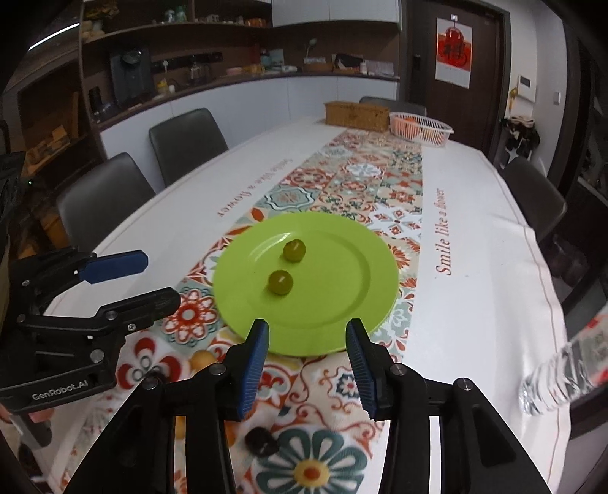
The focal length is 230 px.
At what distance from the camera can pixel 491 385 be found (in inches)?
6.58

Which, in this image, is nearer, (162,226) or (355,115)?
(162,226)

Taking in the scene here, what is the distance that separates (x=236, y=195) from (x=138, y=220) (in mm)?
236

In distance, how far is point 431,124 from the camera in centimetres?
77.5

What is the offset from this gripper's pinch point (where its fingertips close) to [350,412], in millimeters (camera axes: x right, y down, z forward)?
(37, 97, 45)

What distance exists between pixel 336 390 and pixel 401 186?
1.376 ft

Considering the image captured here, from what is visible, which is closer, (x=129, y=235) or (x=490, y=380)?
(x=490, y=380)

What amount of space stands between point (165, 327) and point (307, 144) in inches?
25.04

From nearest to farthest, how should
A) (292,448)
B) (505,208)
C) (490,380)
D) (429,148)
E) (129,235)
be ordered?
(292,448), (490,380), (129,235), (505,208), (429,148)

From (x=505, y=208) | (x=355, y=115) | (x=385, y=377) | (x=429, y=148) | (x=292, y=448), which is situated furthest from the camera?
(x=355, y=115)

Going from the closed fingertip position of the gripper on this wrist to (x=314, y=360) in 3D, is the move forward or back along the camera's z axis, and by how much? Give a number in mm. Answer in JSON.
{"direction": "forward", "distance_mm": 83}

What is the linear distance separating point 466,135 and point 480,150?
0.648 feet

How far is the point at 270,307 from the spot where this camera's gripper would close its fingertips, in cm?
13.0

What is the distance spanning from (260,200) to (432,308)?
0.341 metres

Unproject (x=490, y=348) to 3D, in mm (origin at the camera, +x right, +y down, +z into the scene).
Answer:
(213, 101, 198)

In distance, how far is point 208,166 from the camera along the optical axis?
581 mm

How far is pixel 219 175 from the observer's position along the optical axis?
0.524 m

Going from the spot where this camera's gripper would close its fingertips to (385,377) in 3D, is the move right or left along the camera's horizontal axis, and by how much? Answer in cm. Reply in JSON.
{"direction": "right", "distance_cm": 2.8}

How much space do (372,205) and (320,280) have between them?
7.78 inches

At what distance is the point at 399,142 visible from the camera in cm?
68.7

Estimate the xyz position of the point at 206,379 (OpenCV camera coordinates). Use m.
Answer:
(-0.037, 0.043, 0.073)

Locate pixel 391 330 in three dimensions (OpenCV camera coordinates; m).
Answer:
(0.089, 0.073, 0.230)

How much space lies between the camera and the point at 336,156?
571 mm

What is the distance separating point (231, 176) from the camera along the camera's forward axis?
1.676 feet

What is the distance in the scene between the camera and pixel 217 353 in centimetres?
21.6

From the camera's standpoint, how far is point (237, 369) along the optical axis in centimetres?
8.5
